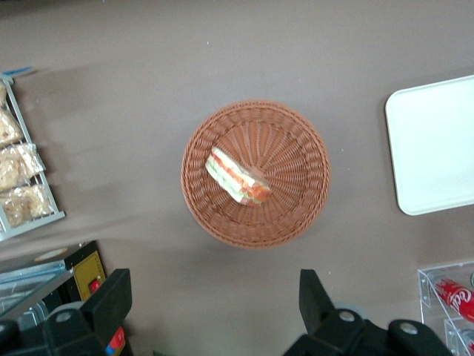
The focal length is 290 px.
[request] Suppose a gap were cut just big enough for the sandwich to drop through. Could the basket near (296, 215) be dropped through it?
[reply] no
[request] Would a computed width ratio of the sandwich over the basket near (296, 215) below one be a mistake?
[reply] no
